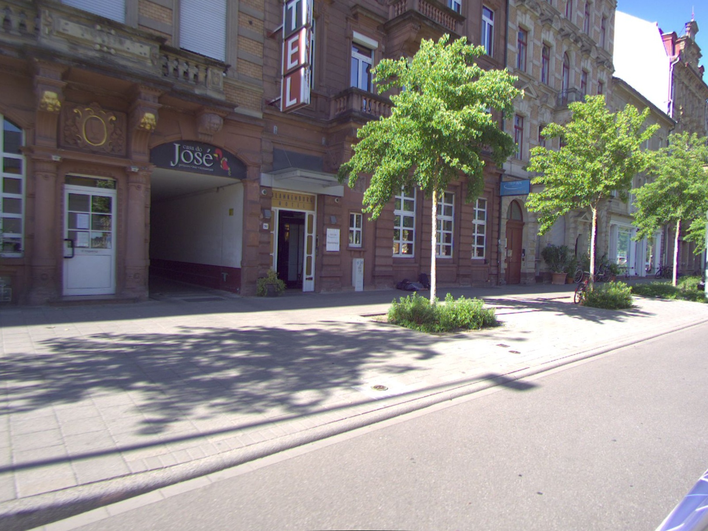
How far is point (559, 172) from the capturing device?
648 inches

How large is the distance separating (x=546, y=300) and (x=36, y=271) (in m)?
13.7

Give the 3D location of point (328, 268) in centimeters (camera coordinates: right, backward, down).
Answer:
(-75, -1350, 8)

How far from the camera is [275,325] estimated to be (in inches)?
309

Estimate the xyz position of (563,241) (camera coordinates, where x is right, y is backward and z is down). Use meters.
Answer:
(11.60, -23.99, -1.27)

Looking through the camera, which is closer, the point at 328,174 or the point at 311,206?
the point at 328,174

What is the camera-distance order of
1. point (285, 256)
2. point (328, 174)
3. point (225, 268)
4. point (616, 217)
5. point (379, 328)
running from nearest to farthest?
1. point (379, 328)
2. point (328, 174)
3. point (225, 268)
4. point (285, 256)
5. point (616, 217)

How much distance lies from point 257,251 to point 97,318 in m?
4.86

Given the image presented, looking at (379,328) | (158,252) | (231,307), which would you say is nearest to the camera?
(379,328)

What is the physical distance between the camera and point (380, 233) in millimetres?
14843

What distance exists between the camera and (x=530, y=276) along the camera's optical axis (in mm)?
21240

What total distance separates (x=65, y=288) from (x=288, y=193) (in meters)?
6.00

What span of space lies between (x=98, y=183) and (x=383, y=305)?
7.90m

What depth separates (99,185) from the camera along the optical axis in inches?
448

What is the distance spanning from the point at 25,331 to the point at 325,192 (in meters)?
8.37

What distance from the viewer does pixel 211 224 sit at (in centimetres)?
1386

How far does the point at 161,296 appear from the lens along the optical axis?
1097cm

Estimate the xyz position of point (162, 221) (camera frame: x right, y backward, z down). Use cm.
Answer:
(-763, -1768, -169)

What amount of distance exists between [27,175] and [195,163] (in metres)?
3.36

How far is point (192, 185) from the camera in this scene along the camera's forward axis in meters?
13.4

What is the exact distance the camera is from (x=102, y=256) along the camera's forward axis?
32.5ft

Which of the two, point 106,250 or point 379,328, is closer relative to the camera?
point 379,328

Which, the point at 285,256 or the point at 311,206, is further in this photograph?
the point at 285,256
